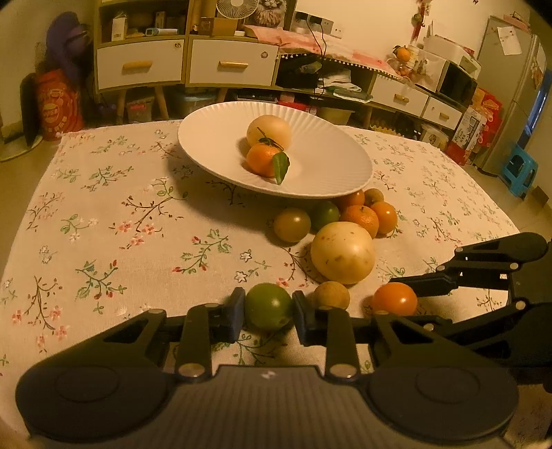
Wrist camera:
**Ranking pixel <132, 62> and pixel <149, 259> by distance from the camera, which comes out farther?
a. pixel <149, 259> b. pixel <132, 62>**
b

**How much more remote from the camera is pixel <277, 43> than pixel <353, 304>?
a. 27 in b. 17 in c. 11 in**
a

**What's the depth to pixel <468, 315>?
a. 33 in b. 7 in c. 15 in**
b

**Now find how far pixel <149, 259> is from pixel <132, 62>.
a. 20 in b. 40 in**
b

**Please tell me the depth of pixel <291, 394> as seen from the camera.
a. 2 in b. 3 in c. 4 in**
a

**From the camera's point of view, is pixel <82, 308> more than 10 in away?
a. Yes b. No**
b

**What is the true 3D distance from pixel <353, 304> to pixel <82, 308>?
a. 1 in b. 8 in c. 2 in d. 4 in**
b

